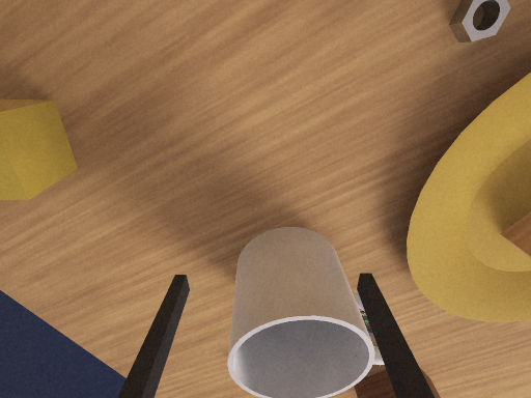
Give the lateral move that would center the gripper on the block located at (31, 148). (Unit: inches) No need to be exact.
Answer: Approximately 5 inches to the left.
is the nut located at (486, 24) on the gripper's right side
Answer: yes
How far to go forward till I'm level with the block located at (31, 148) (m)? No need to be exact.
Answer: Roughly 0.04 metres ahead of the tips.
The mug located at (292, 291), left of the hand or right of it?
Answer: Pretty sure it's right.
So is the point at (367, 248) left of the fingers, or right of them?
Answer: I'd say right.
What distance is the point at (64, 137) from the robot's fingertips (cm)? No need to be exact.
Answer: My estimate: 15 centimetres.
